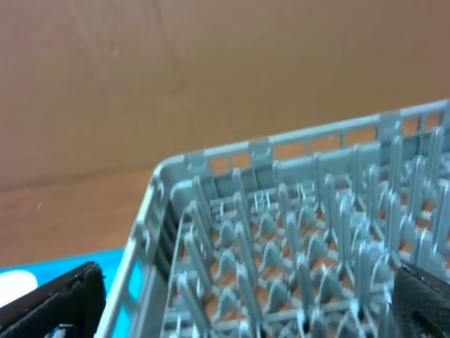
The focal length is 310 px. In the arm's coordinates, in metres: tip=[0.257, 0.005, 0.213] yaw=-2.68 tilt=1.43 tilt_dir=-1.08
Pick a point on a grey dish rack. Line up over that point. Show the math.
Grey dish rack: pixel (250, 301)
Spot straight below the gripper: below the image
Gap right in the image ≈ -0.031 m
Gap up in the image ≈ 0.107 m
Image right, in the arm's axes = (cos(yaw), sin(yaw)) = (cos(-2.68), sin(-2.68)) = (-0.895, -0.445)
Image up, in the arm's axes = (-sin(yaw), cos(yaw)) = (0.445, -0.895)
Move = gap right × image right + gap up × image up = -0.031 × (-0.895, -0.445) + 0.107 × (0.445, -0.895) = (0.075, -0.082) m
New position = tip + move = (0.257, 0.005) + (0.075, -0.082) = (0.332, -0.077) m
Length of the move = √(0.075² + (-0.082)²) = 0.111 m
Already lined up (within 0.02 m)? 0.111 ≥ 0.02, so no
